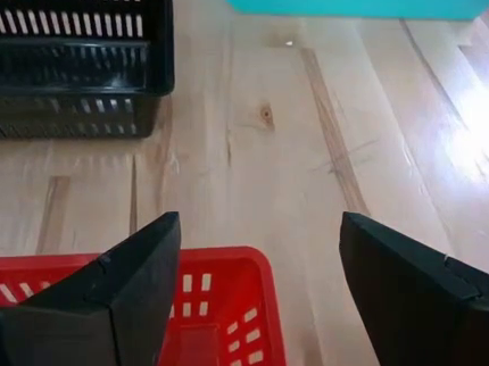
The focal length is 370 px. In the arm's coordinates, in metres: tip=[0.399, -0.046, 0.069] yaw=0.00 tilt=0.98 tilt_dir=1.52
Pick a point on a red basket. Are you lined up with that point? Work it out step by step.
Red basket: at (210, 296)
Where the gripper would land, going straight down: (256, 262)
Offset right in the image ≈ -0.015 m
Offset up in the image ≈ -0.004 m
Image right, in the arm's axes = (cos(yaw), sin(yaw)) = (cos(0.00), sin(0.00)) = (1.000, 0.000)
Image up, in the arm's axes = (-sin(yaw), cos(yaw)) = (0.000, 1.000)
Move = offset right * image right + offset up * image up = -0.015 * (1.000, 0.000) + (-0.004) * (0.000, 1.000) = (-0.015, -0.004) m
New position = tip + move = (0.399, -0.046) + (-0.015, -0.004) = (0.384, -0.050) m
Distance to move = sqrt((-0.015)^2 + (-0.004)^2) = 0.016 m
Lined up (within 0.02 m)? 0.016 < 0.02, so yes
